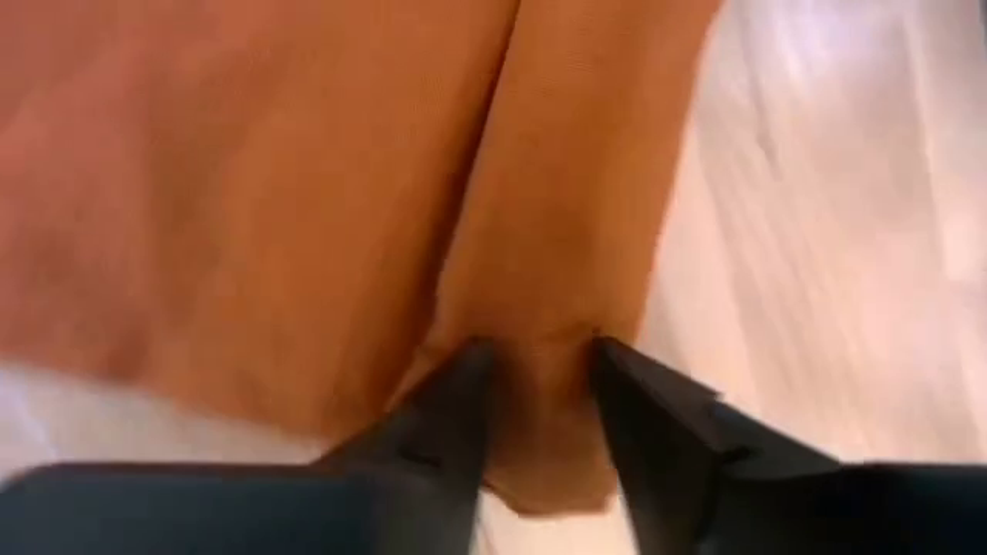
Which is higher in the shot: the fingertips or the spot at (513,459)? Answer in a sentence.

In the shot, the fingertips appear higher than the spot at (513,459).

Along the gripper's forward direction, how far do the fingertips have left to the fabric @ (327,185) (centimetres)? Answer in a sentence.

The forward distance from the fingertips along the gripper's axis to the fabric @ (327,185) is 0.9 centimetres.

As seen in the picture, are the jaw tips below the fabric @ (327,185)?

Yes.

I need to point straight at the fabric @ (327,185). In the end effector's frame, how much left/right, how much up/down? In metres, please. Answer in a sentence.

To line the gripper up with the fabric @ (327,185) in its own frame, it should move 0.046 metres to the left and 0.039 metres up.

